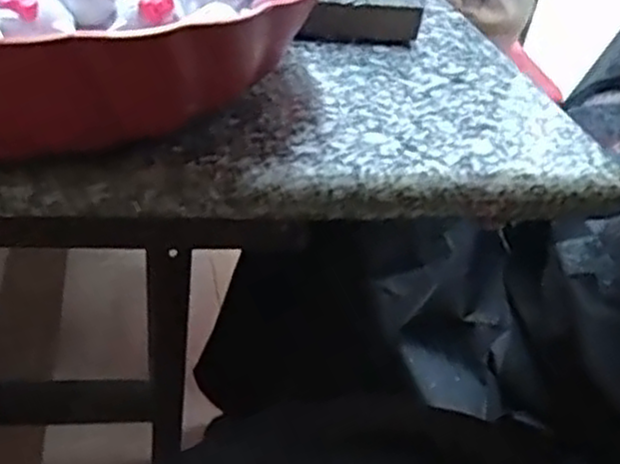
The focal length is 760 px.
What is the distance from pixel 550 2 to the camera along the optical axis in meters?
1.384

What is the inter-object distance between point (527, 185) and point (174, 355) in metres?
0.725

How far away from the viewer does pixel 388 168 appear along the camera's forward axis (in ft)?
0.865

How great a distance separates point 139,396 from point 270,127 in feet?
2.393

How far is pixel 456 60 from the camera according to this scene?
0.362 m

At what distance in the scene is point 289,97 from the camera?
302 mm

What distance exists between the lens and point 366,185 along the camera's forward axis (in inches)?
10.14

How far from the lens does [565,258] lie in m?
0.338

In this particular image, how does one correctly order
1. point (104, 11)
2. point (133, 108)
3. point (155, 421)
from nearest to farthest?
point (133, 108), point (104, 11), point (155, 421)

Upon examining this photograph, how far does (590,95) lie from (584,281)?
8.3 cm

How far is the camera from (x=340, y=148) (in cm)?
27.0

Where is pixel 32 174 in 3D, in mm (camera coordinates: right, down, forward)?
(-86, -18, 230)

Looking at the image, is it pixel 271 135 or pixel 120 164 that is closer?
pixel 120 164

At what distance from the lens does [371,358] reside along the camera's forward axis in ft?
2.573

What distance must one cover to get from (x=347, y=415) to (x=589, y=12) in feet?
3.837

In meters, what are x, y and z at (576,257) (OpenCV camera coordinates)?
(0.111, 0.012, 0.336)

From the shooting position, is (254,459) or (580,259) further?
(254,459)

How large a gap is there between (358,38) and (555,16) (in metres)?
1.136

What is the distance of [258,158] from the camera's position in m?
0.256

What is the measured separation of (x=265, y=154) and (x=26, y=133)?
79 millimetres

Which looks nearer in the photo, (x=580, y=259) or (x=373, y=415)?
(x=580, y=259)

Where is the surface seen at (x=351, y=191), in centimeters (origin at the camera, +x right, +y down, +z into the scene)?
(1.3, -1.3, 25.6)

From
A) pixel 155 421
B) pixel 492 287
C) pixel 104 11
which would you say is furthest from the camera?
pixel 155 421
